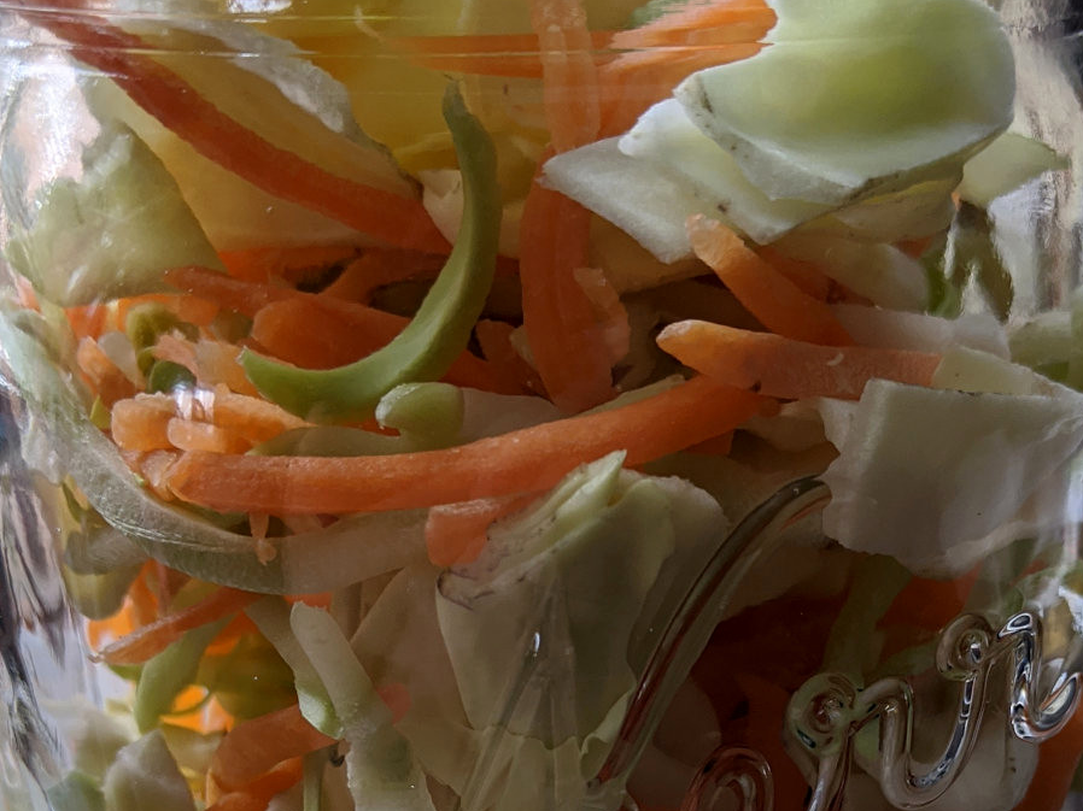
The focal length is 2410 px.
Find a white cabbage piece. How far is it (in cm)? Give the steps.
Pixel: (567, 630)
Edge pixels: (486, 806), (633, 474)
Apparent size = sqrt((633 - 486)**2 + (806 - 474)**2) = 363 px
Real size ~ 2.5 cm
Depth = focal length * real size / apparent size = 2410 * 2.5 / 363 = 16.6 cm
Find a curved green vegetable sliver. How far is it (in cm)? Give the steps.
Pixel: (177, 524)
Edge pixels: (4, 351), (384, 574)
Apparent size = sqrt((384 - 4)**2 + (574 - 351)**2) = 441 px
Real size ~ 3.1 cm
Depth = focal length * real size / apparent size = 2410 * 3.1 / 441 = 16.9 cm
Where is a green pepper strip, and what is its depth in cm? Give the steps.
Pixel: (434, 310)
Edge pixels: (323, 417), (497, 175)
Apparent size = sqrt((497 - 323)**2 + (417 - 175)**2) = 298 px
Real size ~ 2.0 cm
Depth = focal length * real size / apparent size = 2410 * 2.0 / 298 = 16.2 cm
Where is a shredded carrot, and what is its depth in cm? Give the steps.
Pixel: (458, 464)
Edge pixels: (171, 494), (762, 403)
Apparent size = sqrt((762 - 171)**2 + (494 - 403)**2) = 598 px
Real size ~ 4.0 cm
Depth = focal length * real size / apparent size = 2410 * 4.0 / 598 = 16.1 cm
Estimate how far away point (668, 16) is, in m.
0.174
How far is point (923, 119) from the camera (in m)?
0.168
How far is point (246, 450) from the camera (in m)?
0.169
